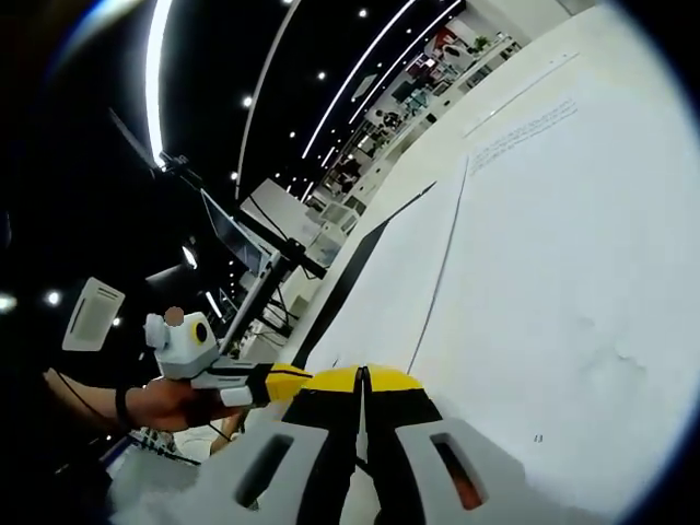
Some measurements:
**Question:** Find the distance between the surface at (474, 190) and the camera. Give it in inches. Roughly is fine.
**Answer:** 7

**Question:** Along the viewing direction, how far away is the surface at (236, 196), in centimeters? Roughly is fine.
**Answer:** 415

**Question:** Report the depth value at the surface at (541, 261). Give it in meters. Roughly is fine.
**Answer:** 0.08

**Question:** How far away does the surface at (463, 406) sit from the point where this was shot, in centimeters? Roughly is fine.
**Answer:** 7

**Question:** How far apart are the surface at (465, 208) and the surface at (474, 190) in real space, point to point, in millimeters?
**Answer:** 21

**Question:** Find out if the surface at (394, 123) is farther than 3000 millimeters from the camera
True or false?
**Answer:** true

